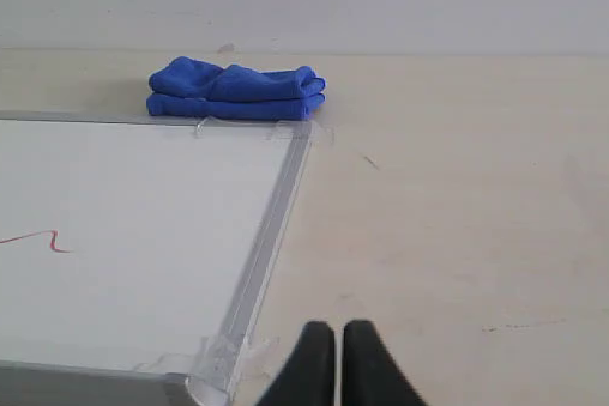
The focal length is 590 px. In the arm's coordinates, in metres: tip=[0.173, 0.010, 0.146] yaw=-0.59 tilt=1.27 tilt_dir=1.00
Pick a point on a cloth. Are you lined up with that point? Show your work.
Cloth: pixel (237, 90)
Where the gripper would land if it went straight down: below the image
Gap right in the image: about -0.101 m
Gap up in the image: about 0.406 m
Image right, in the arm's axes = (cos(yaw), sin(yaw)) = (cos(-0.59), sin(-0.59)) = (0.831, -0.556)
Image up, in the arm's axes = (-sin(yaw), cos(yaw)) = (0.556, 0.831)
Move = gap right * image right + gap up * image up = -0.101 * (0.831, -0.556) + 0.406 * (0.556, 0.831) = (0.142, 0.394) m
Goal = tip + move = (0.173, 0.010) + (0.142, 0.394) = (0.315, 0.404) m
Distance to move = sqrt(0.142^2 + 0.394^2) = 0.419 m
Lined up (within 0.02 m)? 0.419 >= 0.02, so no
